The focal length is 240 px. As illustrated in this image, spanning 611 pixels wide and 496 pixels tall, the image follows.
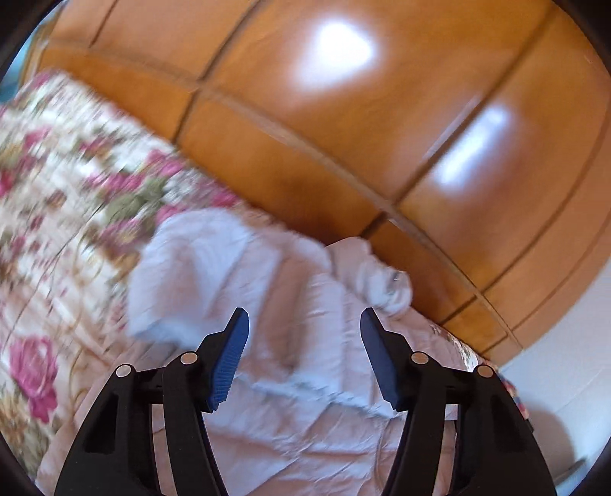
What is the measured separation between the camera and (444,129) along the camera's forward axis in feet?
1.035

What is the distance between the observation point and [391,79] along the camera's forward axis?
0.283m

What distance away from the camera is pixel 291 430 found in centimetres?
15.5

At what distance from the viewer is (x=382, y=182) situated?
38.9 centimetres

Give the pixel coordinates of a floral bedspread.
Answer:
(57, 229)

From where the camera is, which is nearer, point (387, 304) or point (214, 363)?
point (214, 363)

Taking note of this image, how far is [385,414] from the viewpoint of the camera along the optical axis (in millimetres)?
199

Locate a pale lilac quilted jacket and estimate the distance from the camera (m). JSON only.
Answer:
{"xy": [305, 431], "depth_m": 0.160}

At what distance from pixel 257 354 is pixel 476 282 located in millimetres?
581

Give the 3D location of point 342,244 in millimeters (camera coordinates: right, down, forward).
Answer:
(61, -17, 374)

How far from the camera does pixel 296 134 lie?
35.3 centimetres

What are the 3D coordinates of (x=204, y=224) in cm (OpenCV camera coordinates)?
(-9.3, -2.9, 20.7)

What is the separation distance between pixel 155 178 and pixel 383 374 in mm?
356

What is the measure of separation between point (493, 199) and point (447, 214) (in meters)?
0.123

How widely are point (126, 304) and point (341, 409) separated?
0.227 m

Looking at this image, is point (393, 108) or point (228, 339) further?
point (393, 108)

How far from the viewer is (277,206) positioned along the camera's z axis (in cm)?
43.0

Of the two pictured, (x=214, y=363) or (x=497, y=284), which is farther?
(x=497, y=284)

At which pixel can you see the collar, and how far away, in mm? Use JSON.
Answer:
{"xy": [382, 282], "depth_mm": 324}

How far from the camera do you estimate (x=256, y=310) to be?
0.210m
